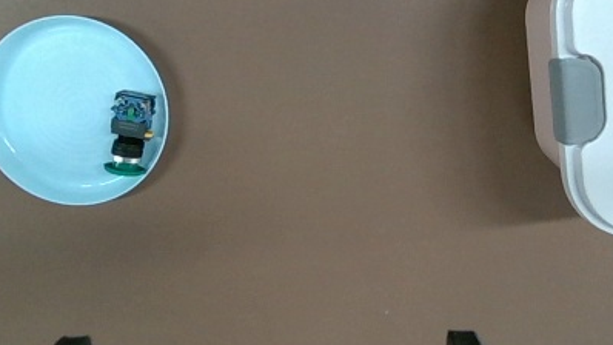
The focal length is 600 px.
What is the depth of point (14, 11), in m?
0.572
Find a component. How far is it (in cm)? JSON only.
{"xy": [130, 133], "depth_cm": 56.1}
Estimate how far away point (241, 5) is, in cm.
57.2
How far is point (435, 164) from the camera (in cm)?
60.3
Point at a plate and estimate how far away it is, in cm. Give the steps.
Pixel: (46, 97)
Edge pixels: (71, 16), (71, 205)
Apparent span = 205 - 16 = 189 px
Physical span ≈ 18.5 cm
Distance = focal length × physical span / apparent span = 600 × 18.5 / 189 = 58.7 cm
